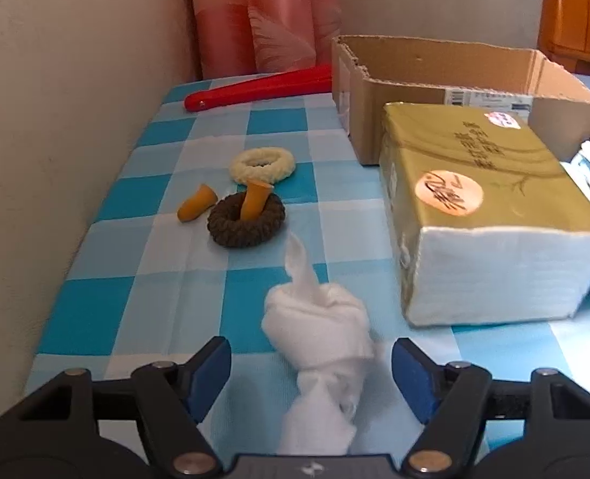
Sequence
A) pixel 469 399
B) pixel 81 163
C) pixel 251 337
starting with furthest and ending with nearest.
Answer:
pixel 81 163
pixel 251 337
pixel 469 399

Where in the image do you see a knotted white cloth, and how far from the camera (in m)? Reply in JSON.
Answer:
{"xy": [316, 335], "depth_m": 0.137}

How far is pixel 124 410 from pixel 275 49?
1.771 ft

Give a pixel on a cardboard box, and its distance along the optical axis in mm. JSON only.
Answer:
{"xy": [458, 98], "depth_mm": 252}

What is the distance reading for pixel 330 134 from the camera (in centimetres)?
34.1

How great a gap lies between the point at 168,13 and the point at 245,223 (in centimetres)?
39.8

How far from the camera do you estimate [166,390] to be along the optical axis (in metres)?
0.085

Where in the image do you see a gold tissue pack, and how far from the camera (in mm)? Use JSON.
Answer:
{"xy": [484, 206], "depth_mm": 152}

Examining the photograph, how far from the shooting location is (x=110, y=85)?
0.301 metres

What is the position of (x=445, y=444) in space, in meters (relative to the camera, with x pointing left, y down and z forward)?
(-0.027, 0.037, 0.062)

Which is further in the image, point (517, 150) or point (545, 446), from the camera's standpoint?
point (517, 150)

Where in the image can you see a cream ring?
(262,164)

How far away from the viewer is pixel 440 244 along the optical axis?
148mm

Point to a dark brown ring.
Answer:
[245,227]

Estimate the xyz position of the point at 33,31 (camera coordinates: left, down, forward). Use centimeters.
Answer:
(16.0, -12.7, 18.0)

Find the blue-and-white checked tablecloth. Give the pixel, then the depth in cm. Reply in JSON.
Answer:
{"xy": [144, 298], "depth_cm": 20.9}

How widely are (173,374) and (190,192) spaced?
0.662 feet

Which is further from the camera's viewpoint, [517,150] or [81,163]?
[81,163]

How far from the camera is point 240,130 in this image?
36.0cm

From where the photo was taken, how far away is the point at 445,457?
0.191 feet

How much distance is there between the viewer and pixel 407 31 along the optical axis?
3.424 feet

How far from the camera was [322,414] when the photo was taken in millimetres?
122

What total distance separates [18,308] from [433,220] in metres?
0.207
